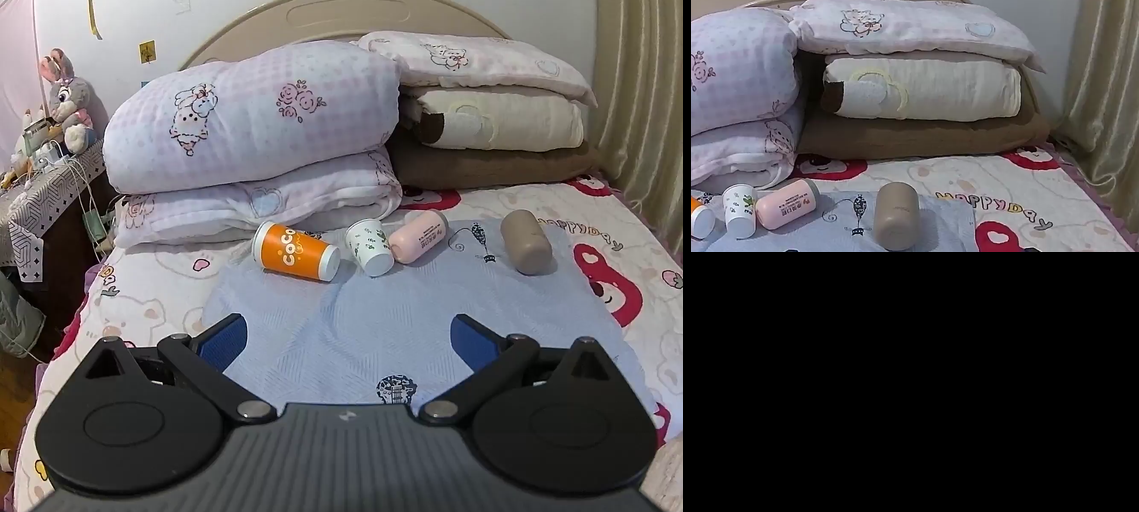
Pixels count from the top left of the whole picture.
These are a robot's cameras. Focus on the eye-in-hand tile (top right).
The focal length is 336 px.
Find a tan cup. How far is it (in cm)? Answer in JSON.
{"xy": [895, 216], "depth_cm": 51.6}
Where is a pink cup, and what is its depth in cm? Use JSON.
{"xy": [785, 202], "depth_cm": 55.1}
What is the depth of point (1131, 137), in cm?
97.6
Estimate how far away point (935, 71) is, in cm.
74.8
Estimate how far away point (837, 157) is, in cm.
80.0
